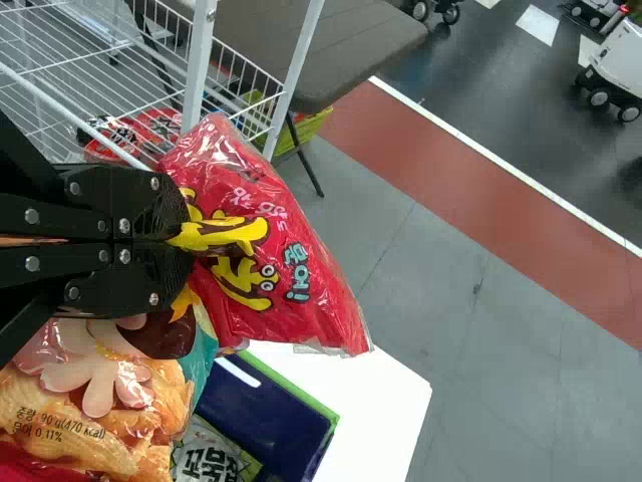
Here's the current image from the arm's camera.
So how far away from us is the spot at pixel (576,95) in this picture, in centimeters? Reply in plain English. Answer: The distance between the lens and the spot at pixel (576,95) is 401 centimeters.
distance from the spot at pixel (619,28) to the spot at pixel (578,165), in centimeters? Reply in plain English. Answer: The distance separating the spot at pixel (619,28) and the spot at pixel (578,165) is roughly 177 centimeters.
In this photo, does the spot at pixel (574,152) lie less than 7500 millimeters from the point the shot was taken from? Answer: yes
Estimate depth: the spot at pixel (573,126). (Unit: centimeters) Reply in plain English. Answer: Seen from the camera, the spot at pixel (573,126) lies at a depth of 346 centimeters.
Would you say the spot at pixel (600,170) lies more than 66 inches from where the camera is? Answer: yes
